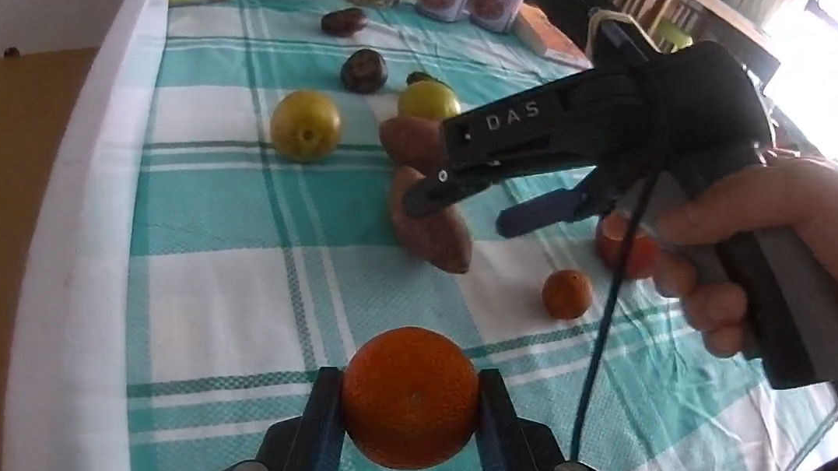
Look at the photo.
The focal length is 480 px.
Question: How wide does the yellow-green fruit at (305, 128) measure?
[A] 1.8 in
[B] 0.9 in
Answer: [A]

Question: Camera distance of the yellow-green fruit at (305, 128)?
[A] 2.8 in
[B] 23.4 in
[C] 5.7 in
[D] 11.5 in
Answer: [D]

